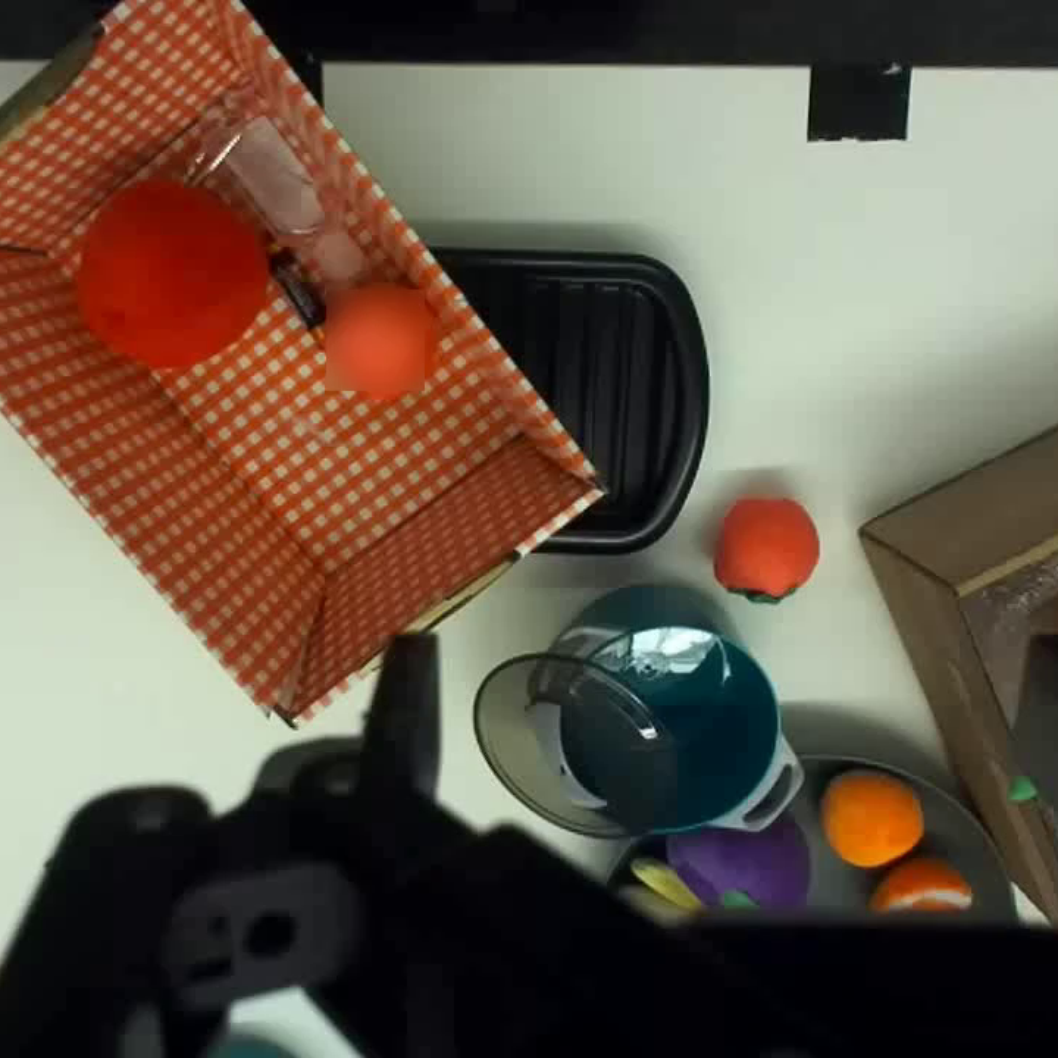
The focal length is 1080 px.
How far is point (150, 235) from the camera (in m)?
0.45
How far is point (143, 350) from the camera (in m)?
0.47
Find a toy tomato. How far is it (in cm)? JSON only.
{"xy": [767, 548], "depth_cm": 54.8}
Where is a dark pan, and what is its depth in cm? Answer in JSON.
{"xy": [969, 844], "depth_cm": 60.5}
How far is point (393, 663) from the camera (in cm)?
14.3
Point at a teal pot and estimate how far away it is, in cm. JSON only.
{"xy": [733, 720], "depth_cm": 57.9}
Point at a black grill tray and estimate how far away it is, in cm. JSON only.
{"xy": [623, 397], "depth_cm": 55.9}
